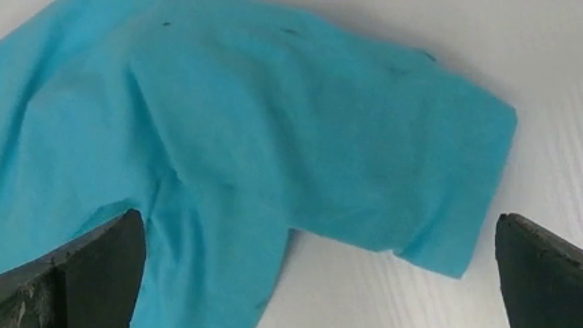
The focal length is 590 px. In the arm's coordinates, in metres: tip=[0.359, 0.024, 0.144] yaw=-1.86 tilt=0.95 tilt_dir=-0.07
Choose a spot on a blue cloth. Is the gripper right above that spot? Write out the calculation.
Blue cloth: at (176, 100)
Spot straight below the gripper: (398, 204)
Offset right in the picture ≈ -0.095 m
Offset up in the picture ≈ 0.045 m
Picture right, in the arm's axes = (cos(yaw), sin(yaw)) = (cos(-1.86), sin(-1.86)) = (-0.285, -0.958)
Picture up, in the arm's axes = (-sin(yaw), cos(yaw)) = (0.958, -0.285)
Move = offset right × picture right + offset up × picture up = -0.095 × (-0.285, -0.958) + 0.045 × (0.958, -0.285) = (0.070, 0.078) m
Target = tip + move = (0.359, 0.024) + (0.070, 0.078) = (0.429, 0.102) m
Distance to move = √(0.070² + 0.078²) = 0.105 m
Lined up (within 0.02 m)? 0.105 ≥ 0.02, so no
